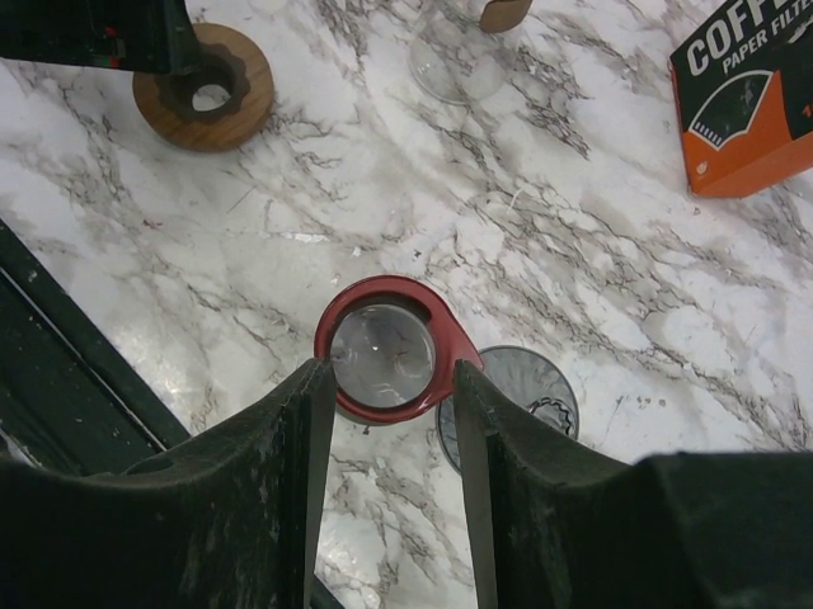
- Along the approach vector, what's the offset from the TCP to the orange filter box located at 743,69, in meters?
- 0.292 m
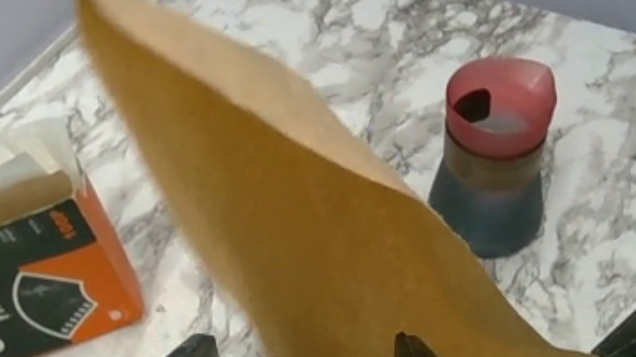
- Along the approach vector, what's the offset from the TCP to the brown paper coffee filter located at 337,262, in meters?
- 0.013 m
